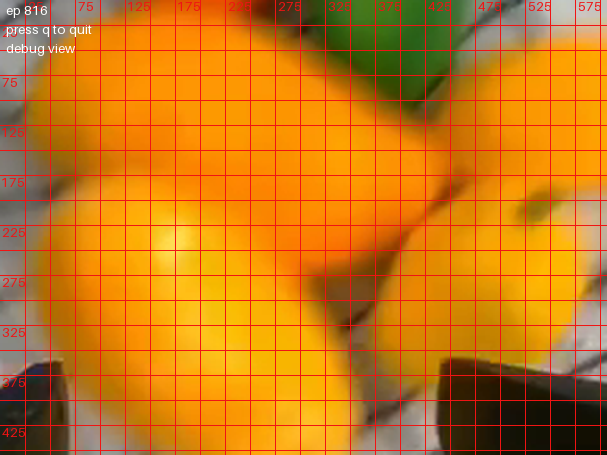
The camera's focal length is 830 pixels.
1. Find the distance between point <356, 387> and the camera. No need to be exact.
26 centimetres
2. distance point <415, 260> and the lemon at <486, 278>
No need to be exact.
2 centimetres
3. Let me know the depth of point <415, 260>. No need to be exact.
21 centimetres
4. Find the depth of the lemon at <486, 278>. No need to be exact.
20 centimetres
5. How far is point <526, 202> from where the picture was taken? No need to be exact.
21 centimetres
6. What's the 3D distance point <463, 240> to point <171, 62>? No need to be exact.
9 centimetres
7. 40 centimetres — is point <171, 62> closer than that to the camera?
Yep
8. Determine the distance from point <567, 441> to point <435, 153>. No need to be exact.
15 centimetres
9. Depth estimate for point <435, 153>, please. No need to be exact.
23 centimetres
